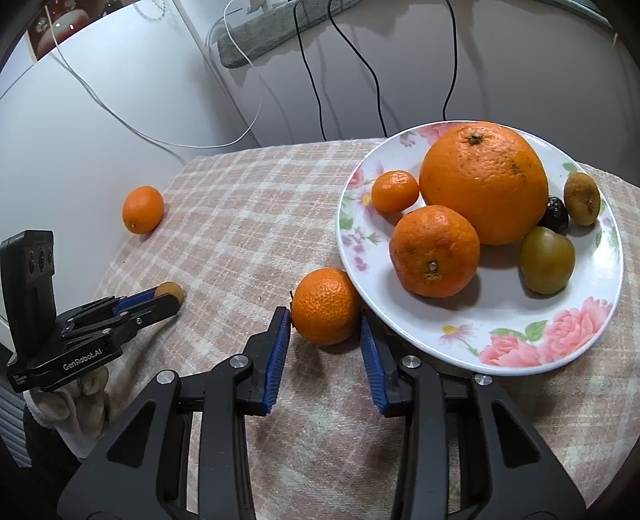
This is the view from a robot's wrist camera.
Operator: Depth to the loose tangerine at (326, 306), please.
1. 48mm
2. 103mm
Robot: 2
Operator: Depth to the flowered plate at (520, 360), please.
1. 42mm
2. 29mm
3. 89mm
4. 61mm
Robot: 4
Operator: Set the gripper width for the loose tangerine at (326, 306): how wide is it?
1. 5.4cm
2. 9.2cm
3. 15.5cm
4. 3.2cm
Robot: 4
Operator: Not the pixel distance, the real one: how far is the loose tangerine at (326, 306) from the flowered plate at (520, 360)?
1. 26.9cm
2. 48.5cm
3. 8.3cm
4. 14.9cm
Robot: 3
